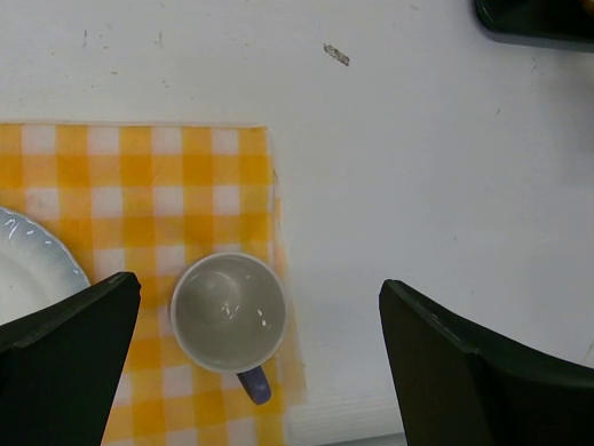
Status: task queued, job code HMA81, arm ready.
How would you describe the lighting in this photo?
The lighting is dim and soft, with the scene a little dull.
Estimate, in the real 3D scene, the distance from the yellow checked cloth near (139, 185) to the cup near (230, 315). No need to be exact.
13 cm.
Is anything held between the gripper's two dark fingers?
No, the gripper's fingers are open and not holding anything.
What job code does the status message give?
HMA81
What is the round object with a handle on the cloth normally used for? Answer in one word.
Drinking
